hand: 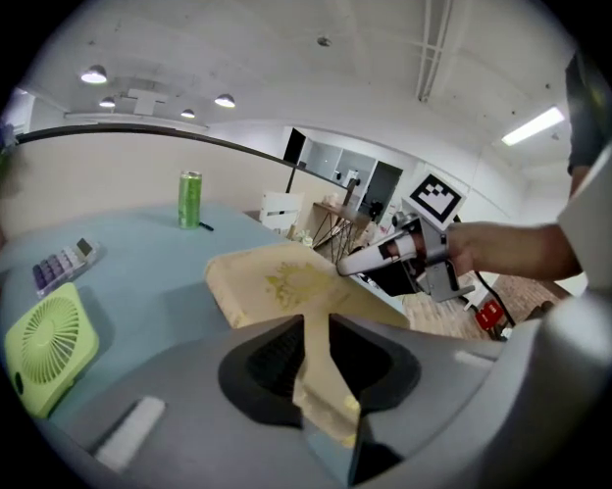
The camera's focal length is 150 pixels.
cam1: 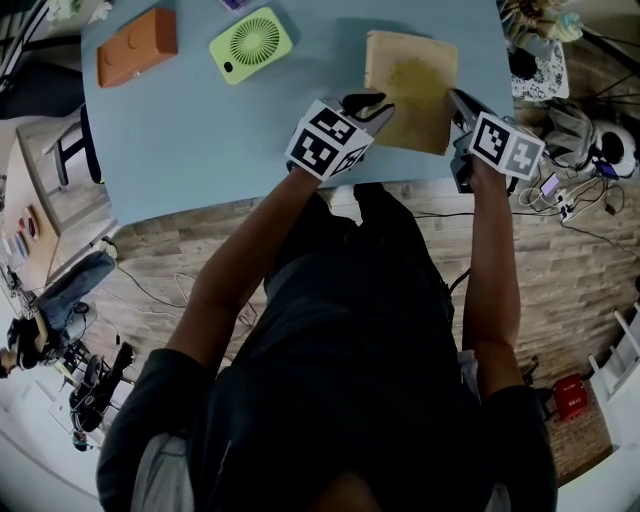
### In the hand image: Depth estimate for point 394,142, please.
~2.28 metres

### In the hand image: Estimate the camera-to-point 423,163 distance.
~2.27 metres

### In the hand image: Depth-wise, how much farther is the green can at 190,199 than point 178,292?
~0.12 metres

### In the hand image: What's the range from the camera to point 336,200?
~1.69 metres

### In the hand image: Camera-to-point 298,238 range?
~0.86 metres

